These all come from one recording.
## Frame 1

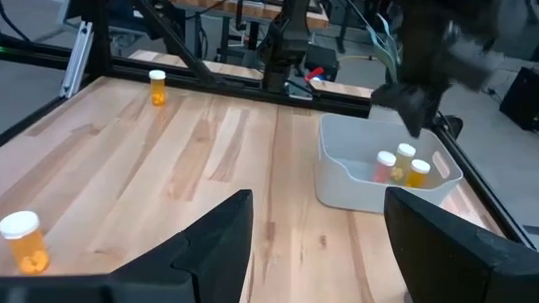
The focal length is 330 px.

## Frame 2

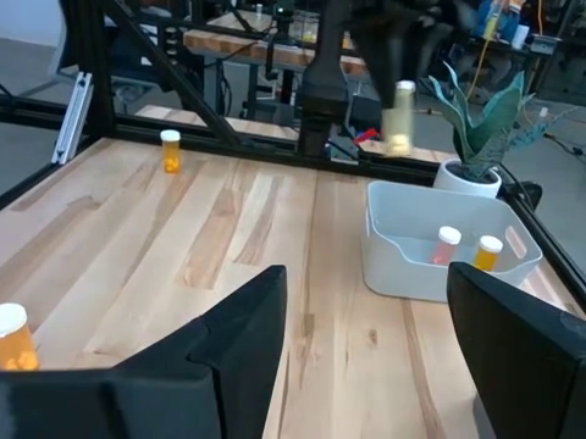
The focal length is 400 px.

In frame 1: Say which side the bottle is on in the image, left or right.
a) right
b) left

a) right

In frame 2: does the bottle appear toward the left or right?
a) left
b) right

b) right

